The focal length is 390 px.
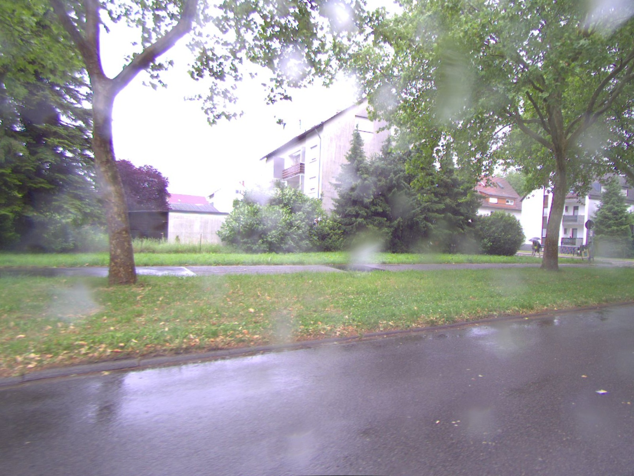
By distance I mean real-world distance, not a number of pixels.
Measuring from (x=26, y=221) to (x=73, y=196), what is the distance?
2.91m

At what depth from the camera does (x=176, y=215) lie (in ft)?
88.8

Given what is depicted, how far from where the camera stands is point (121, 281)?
317 inches

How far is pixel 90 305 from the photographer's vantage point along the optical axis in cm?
653

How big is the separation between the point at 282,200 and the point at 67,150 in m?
12.0

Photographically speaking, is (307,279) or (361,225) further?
(361,225)

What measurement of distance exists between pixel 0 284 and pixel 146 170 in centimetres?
4697

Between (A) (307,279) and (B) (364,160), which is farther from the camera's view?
(B) (364,160)

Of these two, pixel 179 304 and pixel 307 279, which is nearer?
pixel 179 304

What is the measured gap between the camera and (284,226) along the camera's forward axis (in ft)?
81.6

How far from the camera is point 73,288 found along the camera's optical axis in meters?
7.36

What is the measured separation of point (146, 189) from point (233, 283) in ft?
147

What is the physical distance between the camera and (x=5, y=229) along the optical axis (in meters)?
21.1

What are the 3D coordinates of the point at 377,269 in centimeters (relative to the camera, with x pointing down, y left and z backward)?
(97, -197, -1253)

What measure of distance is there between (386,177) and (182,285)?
2385 centimetres

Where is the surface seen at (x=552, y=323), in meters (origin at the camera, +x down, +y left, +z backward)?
(3.27, -9.42, -14.91)

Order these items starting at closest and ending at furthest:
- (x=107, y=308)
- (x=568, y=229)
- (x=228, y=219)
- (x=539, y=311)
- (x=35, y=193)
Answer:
1. (x=107, y=308)
2. (x=539, y=311)
3. (x=35, y=193)
4. (x=228, y=219)
5. (x=568, y=229)

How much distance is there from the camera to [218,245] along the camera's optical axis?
2377cm

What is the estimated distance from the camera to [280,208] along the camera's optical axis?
2525cm

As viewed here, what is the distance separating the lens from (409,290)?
29.8ft

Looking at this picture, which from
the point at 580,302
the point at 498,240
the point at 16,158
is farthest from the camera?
the point at 498,240

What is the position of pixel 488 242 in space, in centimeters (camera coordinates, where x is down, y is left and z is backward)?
(38, -1524, -3370)

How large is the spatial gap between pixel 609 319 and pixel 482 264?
1022 cm
